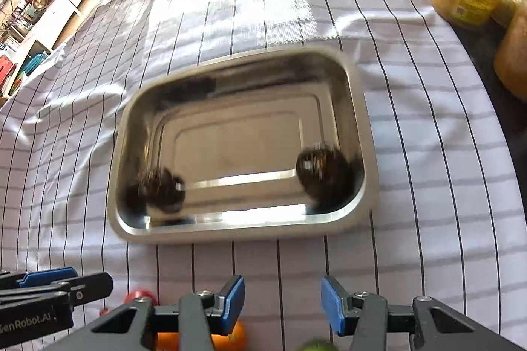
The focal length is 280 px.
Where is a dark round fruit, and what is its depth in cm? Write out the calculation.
Location: (324, 170)
Edges: (311, 149), (340, 202)
Size in pixels = sqrt((340 - 311)^2 + (202 - 149)^2) = 60 px
Physical size: about 5.0 cm
Distance = focal length * physical size / size in pixels = 280 * 5.0 / 60 = 23.3 cm
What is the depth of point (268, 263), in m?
0.24
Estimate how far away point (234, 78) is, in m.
0.27
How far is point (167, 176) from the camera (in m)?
0.26
